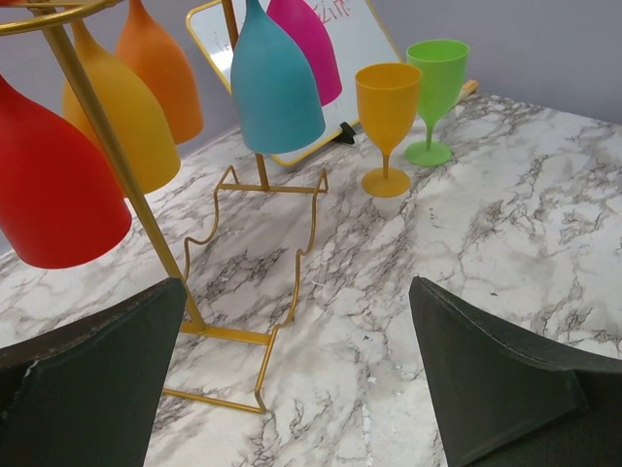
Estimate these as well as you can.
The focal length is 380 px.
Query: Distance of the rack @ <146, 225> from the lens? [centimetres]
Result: 27.9 cm
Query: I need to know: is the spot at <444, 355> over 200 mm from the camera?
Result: no
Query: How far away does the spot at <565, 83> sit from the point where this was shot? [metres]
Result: 0.682 m
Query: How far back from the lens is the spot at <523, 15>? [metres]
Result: 0.668 m
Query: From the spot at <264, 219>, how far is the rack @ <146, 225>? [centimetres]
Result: 28.8 cm
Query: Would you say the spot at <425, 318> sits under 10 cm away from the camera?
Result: no
